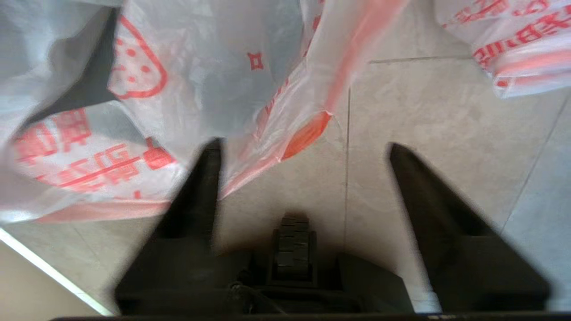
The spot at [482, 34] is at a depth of 24.8 centimeters.
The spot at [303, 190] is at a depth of 52.7 centimeters.
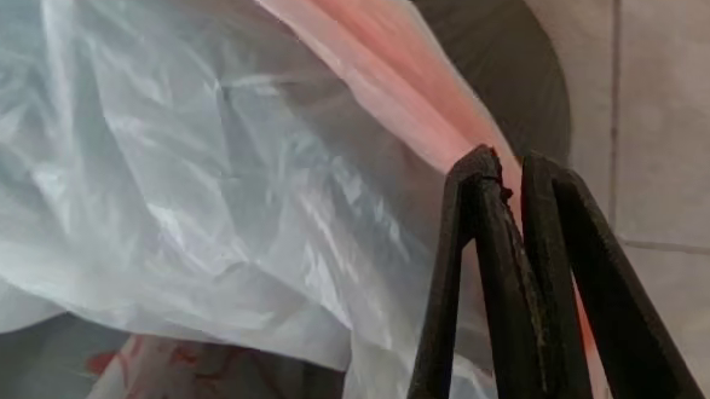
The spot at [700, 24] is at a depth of 33.0 centimeters.
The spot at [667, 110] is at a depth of 35.1 centimeters.
